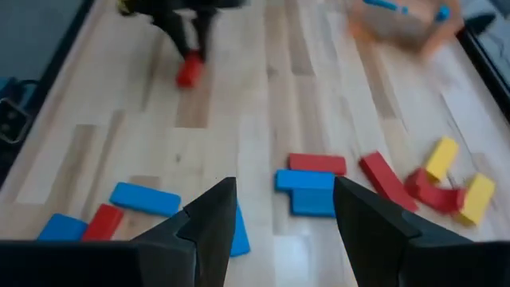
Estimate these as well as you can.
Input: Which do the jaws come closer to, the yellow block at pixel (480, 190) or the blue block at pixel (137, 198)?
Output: The blue block.
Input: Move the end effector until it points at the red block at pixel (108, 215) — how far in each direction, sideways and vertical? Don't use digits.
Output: Left by one hundred seventy-five millimetres; down by one hundred fifteen millimetres.
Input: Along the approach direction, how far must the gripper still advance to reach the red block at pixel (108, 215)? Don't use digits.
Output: One hundred thirty-nine millimetres.
